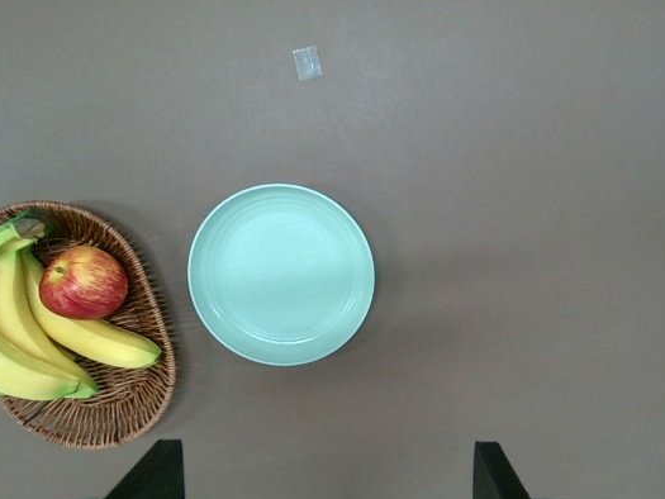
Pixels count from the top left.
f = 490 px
Where along the depth axis is the surface at (115, 22), counting from the camera?
512 mm
How far is the basket at (134, 397) from where the picture was taken?
567 mm
Is the surface at (424, 27) less than 260 mm out from the lens? Write 1 for yes and 0 for no.
0
If you measured straight from the basket at (134, 397) to the small pale scrap at (308, 63) with a ruler, what would you get?
415 mm
